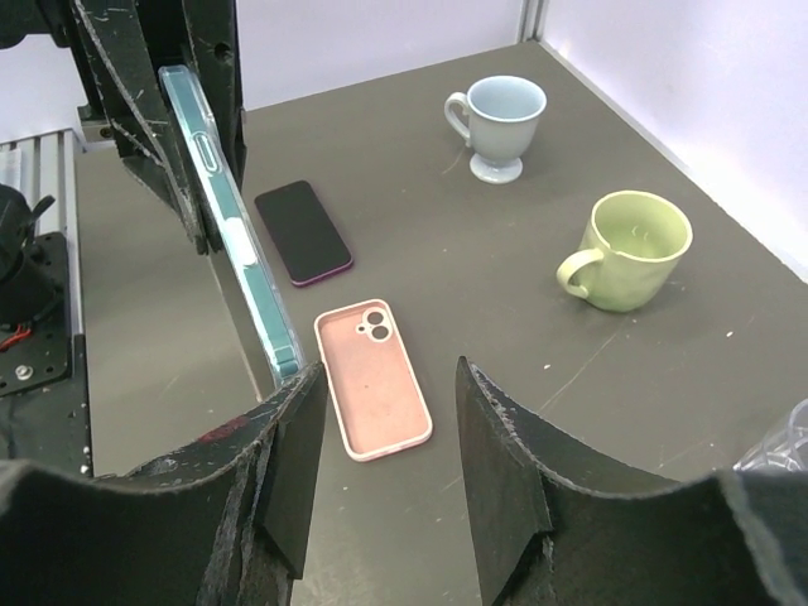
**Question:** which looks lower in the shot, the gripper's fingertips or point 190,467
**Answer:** Point 190,467.

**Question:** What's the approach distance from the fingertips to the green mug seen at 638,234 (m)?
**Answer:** 0.285 meters.

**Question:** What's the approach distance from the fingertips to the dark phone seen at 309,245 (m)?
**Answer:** 0.319 meters.

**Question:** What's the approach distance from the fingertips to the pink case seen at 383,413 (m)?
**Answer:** 0.127 meters.

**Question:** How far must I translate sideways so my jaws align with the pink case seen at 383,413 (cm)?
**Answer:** Left 1.4 centimeters.

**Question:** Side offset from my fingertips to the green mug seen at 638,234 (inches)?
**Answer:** Right 9.3 inches.

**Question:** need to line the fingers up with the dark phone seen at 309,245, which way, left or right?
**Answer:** Left.

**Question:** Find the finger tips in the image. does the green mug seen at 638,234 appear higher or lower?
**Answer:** Higher.

